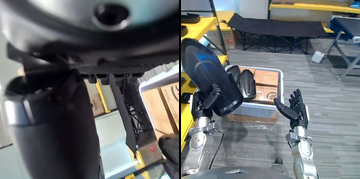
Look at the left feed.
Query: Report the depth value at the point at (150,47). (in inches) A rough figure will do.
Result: 2 in
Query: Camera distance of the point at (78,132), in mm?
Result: 62 mm
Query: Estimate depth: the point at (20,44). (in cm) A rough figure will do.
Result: 6 cm
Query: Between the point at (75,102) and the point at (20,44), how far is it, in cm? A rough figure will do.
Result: 4 cm
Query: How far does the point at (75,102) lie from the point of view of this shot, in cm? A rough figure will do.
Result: 6 cm
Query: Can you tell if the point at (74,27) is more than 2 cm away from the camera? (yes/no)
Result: yes
